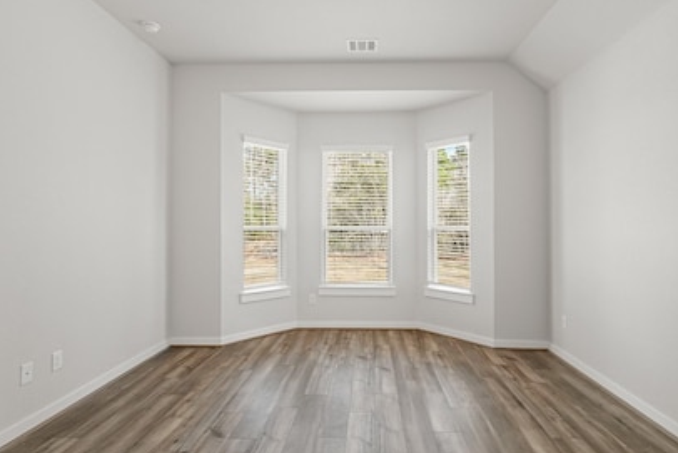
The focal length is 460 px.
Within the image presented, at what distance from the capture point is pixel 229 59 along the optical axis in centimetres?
455

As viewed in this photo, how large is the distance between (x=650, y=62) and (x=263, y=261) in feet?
13.0

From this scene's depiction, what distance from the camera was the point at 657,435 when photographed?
2.61 meters

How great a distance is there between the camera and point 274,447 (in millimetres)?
2539

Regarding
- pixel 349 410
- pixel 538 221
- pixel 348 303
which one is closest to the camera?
pixel 349 410

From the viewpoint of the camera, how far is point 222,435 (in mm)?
2686

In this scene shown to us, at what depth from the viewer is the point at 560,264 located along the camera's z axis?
4.23 m

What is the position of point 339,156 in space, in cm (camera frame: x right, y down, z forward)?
(2, -84, 549)

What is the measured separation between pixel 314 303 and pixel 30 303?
3.10 metres

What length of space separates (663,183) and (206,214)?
3.84 m

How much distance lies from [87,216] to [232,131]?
6.13 feet

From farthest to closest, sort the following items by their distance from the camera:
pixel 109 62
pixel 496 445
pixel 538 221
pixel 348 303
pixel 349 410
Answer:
pixel 348 303
pixel 538 221
pixel 109 62
pixel 349 410
pixel 496 445

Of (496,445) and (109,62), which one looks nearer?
(496,445)

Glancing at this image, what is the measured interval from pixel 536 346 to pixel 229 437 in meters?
3.14

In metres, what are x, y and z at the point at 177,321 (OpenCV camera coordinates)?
(-1.58, 0.94, 4.68)

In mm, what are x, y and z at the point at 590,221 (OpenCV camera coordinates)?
(2050, -42, 3681)

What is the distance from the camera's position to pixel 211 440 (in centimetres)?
263

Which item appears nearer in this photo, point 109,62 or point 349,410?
point 349,410

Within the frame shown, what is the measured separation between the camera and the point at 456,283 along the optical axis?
5009 millimetres

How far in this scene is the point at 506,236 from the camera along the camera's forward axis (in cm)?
452

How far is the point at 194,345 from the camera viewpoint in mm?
4670

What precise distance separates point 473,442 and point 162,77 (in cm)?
409

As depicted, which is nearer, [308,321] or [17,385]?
[17,385]
